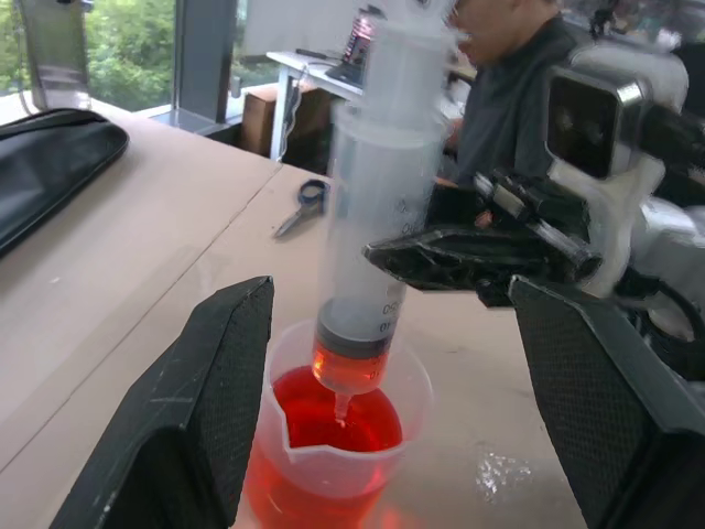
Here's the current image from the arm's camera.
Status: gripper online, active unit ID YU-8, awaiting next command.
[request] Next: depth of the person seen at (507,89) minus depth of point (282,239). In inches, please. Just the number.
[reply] 15.7
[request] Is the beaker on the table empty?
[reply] No, the beaker has red liquid in it.
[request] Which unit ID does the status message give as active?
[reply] The active unit ID is YU-8.
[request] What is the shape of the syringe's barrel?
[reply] A cylinder
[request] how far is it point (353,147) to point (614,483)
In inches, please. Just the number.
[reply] 4.9
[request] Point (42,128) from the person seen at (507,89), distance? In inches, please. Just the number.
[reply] 30.9
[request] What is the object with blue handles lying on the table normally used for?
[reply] Cutting things
